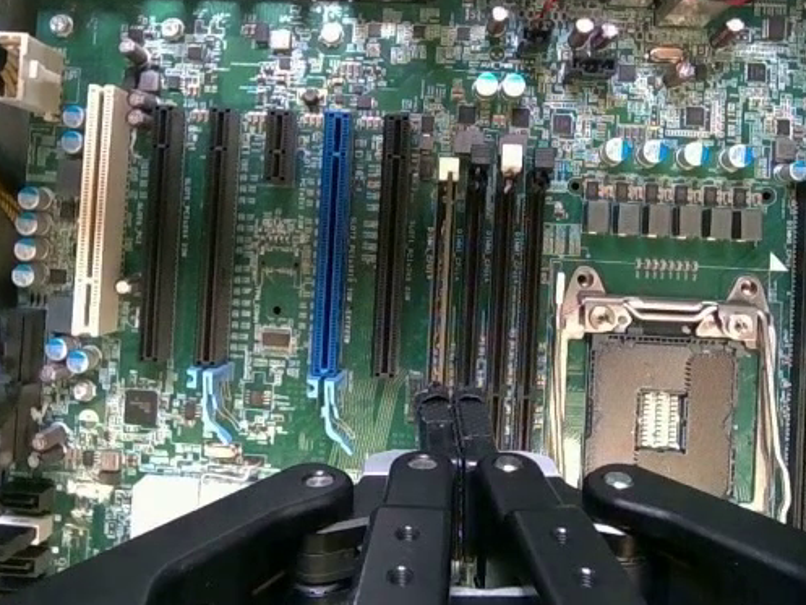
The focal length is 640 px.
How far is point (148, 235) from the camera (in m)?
0.22
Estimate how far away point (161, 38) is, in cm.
23.1
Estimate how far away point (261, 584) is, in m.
0.09
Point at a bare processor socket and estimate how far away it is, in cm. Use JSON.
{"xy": [670, 396], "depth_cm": 21.7}
